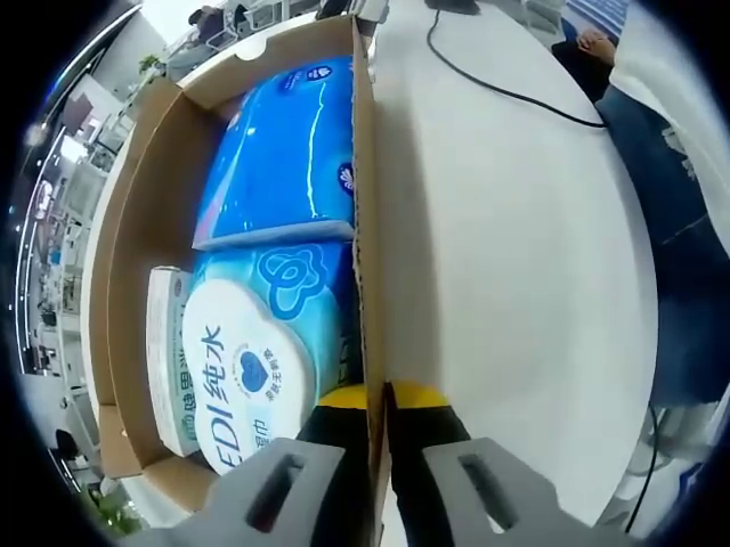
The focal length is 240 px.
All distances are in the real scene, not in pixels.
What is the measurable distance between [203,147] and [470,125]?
0.697 ft

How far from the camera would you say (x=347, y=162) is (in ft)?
0.319

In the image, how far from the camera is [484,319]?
131mm

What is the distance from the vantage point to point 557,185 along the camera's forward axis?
0.136 m

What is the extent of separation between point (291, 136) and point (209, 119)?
0.119 meters

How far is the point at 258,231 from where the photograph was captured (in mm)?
98

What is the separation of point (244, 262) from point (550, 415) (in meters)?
0.205

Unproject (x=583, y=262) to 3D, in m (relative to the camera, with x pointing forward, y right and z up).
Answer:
(0.124, 0.145, 0.009)

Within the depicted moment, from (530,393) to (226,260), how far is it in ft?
0.628

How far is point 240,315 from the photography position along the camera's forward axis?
0.085 m

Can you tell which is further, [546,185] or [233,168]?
[546,185]

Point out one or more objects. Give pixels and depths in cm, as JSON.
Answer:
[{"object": "wipes pack", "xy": [244, 370], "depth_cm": 8.0}]

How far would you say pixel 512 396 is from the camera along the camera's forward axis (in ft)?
0.390

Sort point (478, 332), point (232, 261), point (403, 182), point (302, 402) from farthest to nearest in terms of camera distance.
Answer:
point (403, 182)
point (478, 332)
point (232, 261)
point (302, 402)

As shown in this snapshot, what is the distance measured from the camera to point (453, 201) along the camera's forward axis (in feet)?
0.478

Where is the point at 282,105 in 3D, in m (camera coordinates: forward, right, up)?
(0.106, -0.056, 0.099)

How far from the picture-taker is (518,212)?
0.452 feet

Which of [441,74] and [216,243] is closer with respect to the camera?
[216,243]
